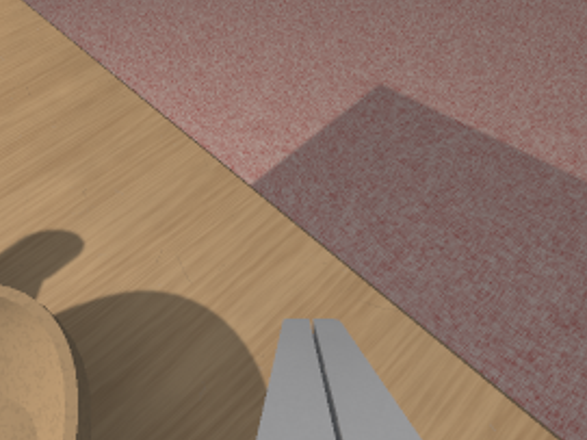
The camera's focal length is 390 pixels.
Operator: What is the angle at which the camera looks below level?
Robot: 57 degrees
